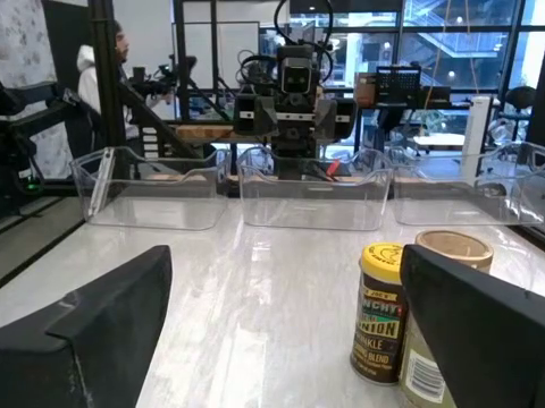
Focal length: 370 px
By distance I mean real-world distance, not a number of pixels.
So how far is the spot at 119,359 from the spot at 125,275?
Approx. 18 millimetres.

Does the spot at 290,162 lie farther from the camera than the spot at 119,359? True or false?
True.

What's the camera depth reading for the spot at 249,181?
Approx. 585 millimetres.

